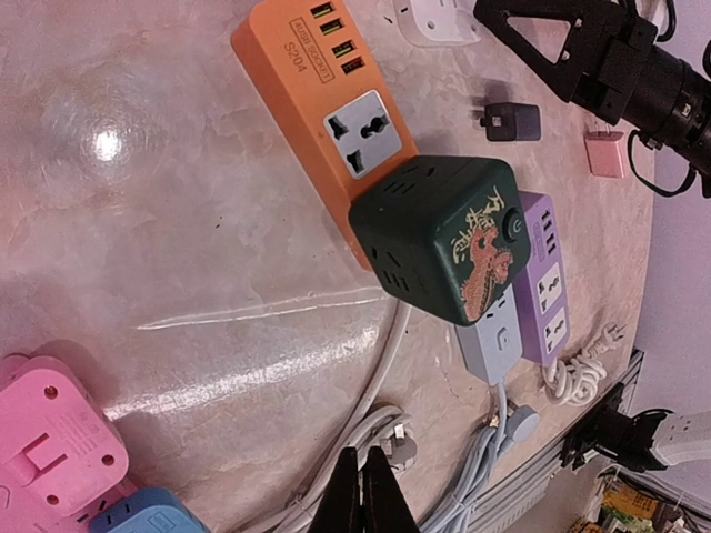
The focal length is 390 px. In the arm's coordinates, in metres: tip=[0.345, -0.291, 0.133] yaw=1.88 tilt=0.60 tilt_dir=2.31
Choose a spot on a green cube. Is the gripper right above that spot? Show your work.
Green cube: at (439, 238)
Spot straight below the gripper: (234, 322)
Gap right in the image ≈ 0.053 m
Gap up in the image ≈ 0.049 m
Image right, in the arm's axes = (cos(yaw), sin(yaw)) = (cos(1.88), sin(1.88)) = (-0.304, 0.953)
Image up, in the arm's axes = (-sin(yaw), cos(yaw)) = (-0.953, -0.304)
Move = gap right × image right + gap up × image up = 0.053 × (-0.304, 0.953) + 0.049 × (-0.953, -0.304) = (-0.063, 0.036) m
Goal = tip + move = (0.345, -0.291) + (-0.063, 0.036) = (0.282, -0.255) m
Length of the move = √((-0.063)² + 0.036²) = 0.073 m
Lined up (within 0.02 m)? 0.073 ≥ 0.02, so no
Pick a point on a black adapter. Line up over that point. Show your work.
Black adapter: at (511, 118)
Spot straight below the gripper: (234, 322)
Gap right in the image ≈ 0.185 m
Gap up in the image ≈ 0.114 m
Image right, in the arm's axes = (cos(yaw), sin(yaw)) = (cos(1.88), sin(1.88)) = (-0.304, 0.953)
Image up, in the arm's axes = (-sin(yaw), cos(yaw)) = (-0.953, -0.304)
Move = gap right × image right + gap up × image up = 0.185 × (-0.304, 0.953) + 0.114 × (-0.953, -0.304) = (-0.165, 0.142) m
Goal = tip + move = (0.345, -0.291) + (-0.165, 0.142) = (0.180, -0.149) m
Length of the move = √((-0.165)² + 0.142²) = 0.218 m
Lined up before moving (within 0.02 m)? 0.218 ≥ 0.02, so no
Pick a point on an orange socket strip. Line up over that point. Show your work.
Orange socket strip: at (323, 100)
Spot straight below the gripper: (234, 322)
Gap right in the image ≈ 0.039 m
Gap up in the image ≈ 0.107 m
Image right, in the arm's axes = (cos(yaw), sin(yaw)) = (cos(1.88), sin(1.88)) = (-0.304, 0.953)
Image up, in the arm's axes = (-sin(yaw), cos(yaw)) = (-0.953, -0.304)
Move = gap right × image right + gap up × image up = 0.039 × (-0.304, 0.953) + 0.107 × (-0.953, -0.304) = (-0.114, 0.005) m
Goal = tip + move = (0.345, -0.291) + (-0.114, 0.005) = (0.231, -0.286) m
Length of the move = √((-0.114)² + 0.005²) = 0.114 m
Lined up before moving (within 0.02 m)? 0.114 ≥ 0.02, so no
